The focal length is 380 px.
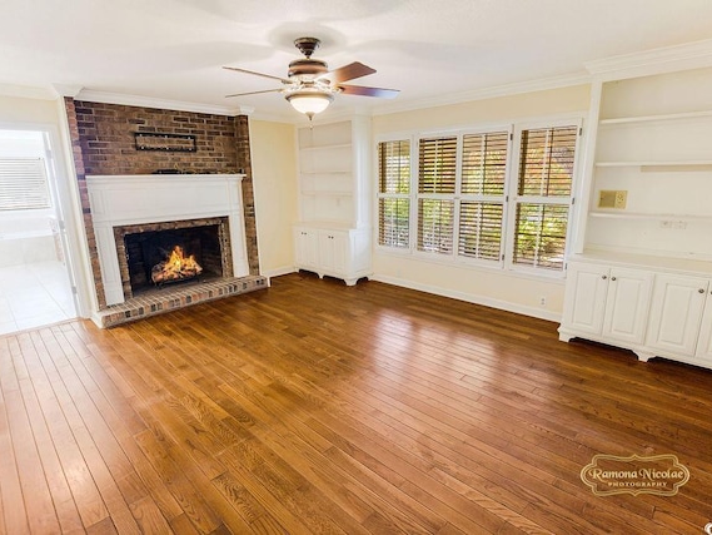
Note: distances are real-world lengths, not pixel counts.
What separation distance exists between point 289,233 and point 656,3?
5.28m

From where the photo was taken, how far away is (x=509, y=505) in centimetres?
195

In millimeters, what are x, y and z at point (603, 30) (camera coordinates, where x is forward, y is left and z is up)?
(2592, -1690, 1614)

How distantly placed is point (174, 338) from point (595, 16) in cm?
443

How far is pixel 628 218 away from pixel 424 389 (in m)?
2.61

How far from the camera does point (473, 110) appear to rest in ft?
15.0

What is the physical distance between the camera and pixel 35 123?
3.97 m

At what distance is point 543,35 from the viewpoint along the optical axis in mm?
2666

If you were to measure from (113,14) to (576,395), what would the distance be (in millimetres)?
4017

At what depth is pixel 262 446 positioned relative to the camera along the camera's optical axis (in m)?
2.40

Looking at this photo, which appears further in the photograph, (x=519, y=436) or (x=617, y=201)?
(x=617, y=201)

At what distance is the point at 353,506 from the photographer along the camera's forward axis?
1.96 metres

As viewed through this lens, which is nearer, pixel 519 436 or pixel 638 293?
pixel 519 436

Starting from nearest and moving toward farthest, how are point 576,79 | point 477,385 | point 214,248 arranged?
point 477,385 → point 576,79 → point 214,248

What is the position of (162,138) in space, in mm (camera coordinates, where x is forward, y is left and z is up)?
(4893, 2509, 1664)

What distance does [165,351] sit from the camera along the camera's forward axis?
3.72m

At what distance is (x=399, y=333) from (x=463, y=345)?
67 cm

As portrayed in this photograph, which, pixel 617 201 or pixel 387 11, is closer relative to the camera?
pixel 387 11

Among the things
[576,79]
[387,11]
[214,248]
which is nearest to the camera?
[387,11]

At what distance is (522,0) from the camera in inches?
82.8

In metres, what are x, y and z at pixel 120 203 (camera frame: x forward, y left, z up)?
(4.56, 2.83, 0.77)

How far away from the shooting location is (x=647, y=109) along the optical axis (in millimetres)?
3493

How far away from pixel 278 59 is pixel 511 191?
2.88m
